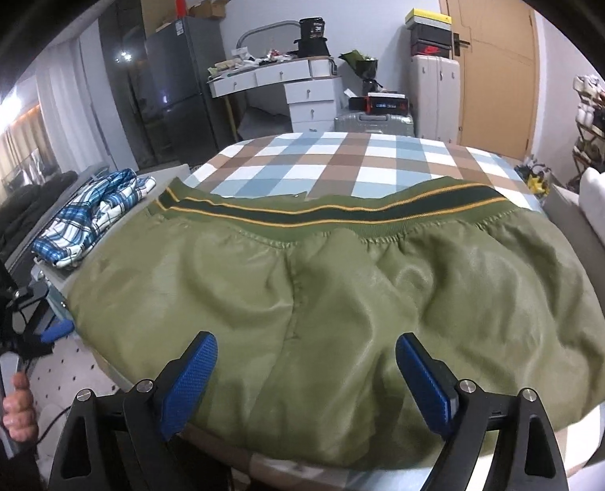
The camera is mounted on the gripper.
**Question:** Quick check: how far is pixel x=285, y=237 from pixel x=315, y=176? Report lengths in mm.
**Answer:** 224 millimeters.

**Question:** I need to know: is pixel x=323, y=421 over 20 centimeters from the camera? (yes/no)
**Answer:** No.

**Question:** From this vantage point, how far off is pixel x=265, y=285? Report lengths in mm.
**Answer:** 177 millimeters.

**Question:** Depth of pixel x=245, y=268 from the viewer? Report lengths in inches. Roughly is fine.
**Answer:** 7 inches.

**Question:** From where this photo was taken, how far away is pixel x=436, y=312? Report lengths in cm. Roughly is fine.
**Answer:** 13 centimeters.

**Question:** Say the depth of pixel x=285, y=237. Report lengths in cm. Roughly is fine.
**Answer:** 21 centimeters.

